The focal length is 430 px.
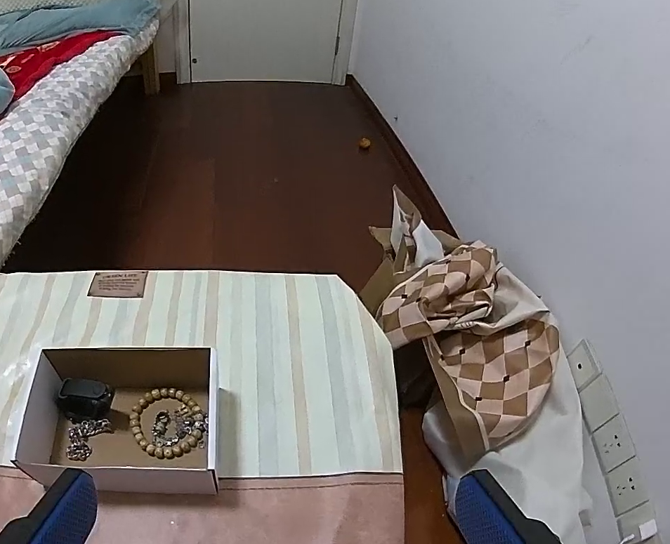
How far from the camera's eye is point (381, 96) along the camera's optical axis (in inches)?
76.58

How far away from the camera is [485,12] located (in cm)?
103.8

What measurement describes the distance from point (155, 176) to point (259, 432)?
1.32 metres

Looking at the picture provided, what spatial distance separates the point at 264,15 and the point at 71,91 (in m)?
1.42

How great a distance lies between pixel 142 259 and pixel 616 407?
124.0 cm

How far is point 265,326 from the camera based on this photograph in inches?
19.57

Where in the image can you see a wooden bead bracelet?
[138, 433]

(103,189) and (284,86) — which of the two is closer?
(103,189)

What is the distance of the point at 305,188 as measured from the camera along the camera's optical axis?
5.047 feet

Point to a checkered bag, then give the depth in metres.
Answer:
[482,350], 0.844 metres

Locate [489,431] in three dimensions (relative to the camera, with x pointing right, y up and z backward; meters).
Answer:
(0.283, -0.270, -0.701)

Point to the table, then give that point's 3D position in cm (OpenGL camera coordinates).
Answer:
[300, 350], at (-3.9, -8.8, -48.1)

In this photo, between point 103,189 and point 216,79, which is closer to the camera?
point 103,189

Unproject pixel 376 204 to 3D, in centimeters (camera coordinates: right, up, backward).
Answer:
(15.2, 24.3, -154.2)

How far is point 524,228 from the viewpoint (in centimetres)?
100.5

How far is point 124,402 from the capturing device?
0.39 m

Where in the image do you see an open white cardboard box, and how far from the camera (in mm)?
[131, 478], 300 mm

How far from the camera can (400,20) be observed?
160.6 cm

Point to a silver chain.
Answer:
(86, 434)

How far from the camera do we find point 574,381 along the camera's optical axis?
0.79m

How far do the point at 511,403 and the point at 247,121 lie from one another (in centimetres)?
163.7

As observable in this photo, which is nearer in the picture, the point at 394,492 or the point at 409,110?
the point at 394,492
